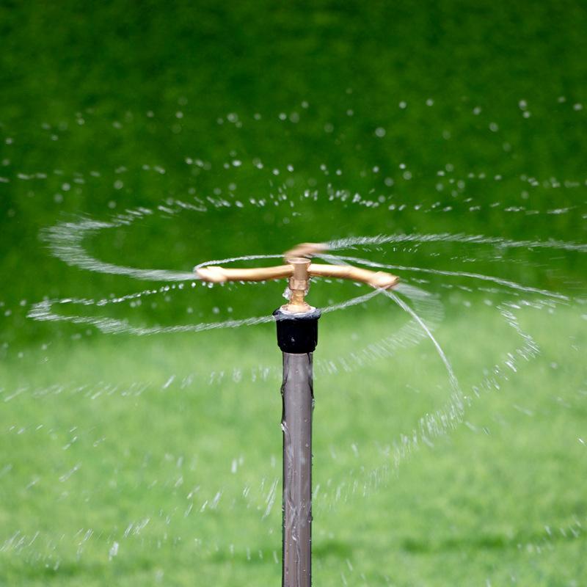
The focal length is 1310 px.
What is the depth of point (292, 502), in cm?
97.0
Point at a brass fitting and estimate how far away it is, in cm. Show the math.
Pixel: (299, 275)
Opposite edges: (195, 272), (398, 278)
Apparent size = √((398 - 195)² + (278 - 272)²) = 203 px
Real size ≈ 14.5 cm
Depth = focal length · real size / apparent size = 1310 · 14.5 / 203 = 93.6 cm
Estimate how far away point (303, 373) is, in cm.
93.9
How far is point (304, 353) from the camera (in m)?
0.935
